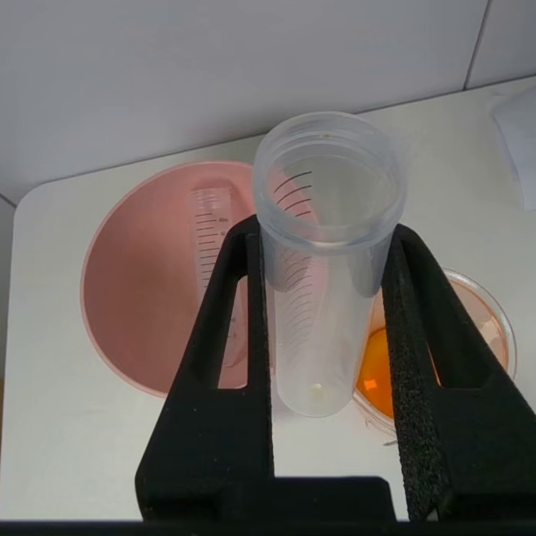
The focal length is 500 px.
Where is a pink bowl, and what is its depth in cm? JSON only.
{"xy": [140, 275], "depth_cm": 34.8}
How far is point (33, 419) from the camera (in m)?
0.357
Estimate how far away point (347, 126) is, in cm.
11.6
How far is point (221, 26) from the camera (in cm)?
31.3
